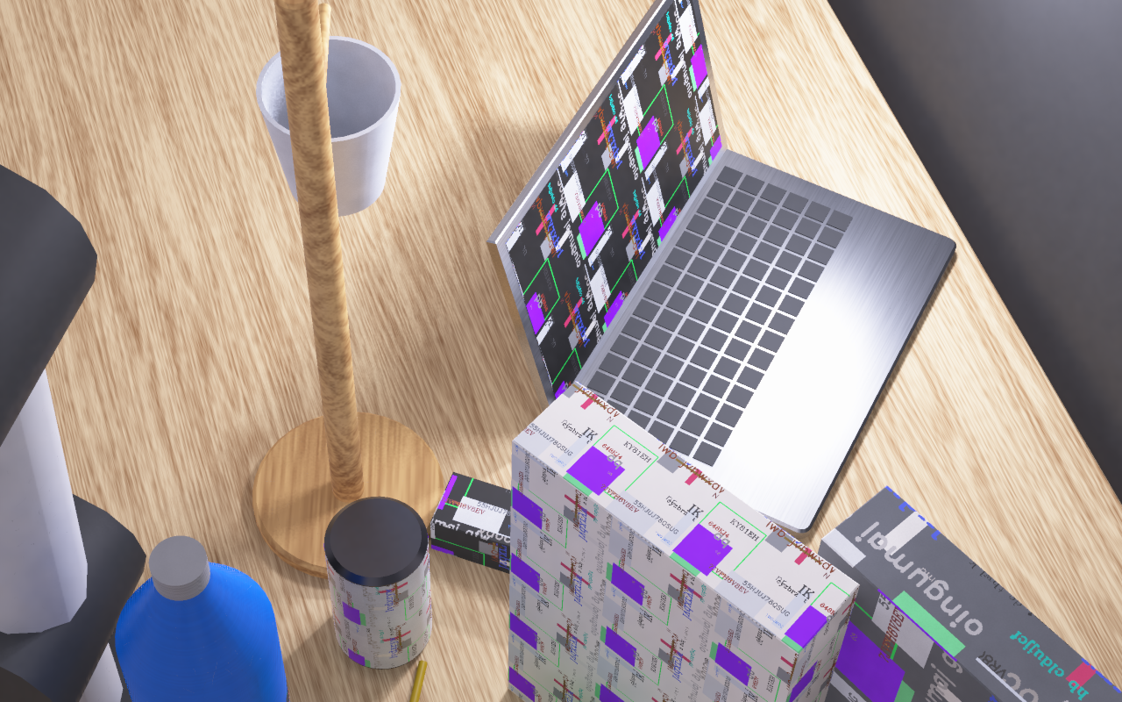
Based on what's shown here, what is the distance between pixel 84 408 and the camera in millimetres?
1477

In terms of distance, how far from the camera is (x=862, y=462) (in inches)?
57.84

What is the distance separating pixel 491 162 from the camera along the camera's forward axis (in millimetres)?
1626

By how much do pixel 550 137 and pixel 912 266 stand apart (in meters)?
0.312

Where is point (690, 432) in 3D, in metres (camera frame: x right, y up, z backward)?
(0.094, -0.059, -1.465)

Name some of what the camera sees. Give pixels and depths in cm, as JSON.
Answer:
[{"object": "can", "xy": [379, 582], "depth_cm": 126.4}]

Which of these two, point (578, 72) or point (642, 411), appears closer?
point (642, 411)

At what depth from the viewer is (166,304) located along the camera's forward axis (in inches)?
60.40

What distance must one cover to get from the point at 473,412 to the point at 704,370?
0.174 meters

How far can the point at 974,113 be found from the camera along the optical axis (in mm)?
1586

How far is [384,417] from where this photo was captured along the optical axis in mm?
1465

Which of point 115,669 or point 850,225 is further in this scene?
point 850,225

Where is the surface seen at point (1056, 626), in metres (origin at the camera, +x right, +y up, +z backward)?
(0.343, -0.190, -1.395)

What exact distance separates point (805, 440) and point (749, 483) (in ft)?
0.187

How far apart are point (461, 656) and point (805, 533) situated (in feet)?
0.846

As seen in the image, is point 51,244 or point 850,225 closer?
point 51,244

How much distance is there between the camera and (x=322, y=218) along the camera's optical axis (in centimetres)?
116.7

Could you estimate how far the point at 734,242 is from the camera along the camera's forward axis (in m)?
1.569
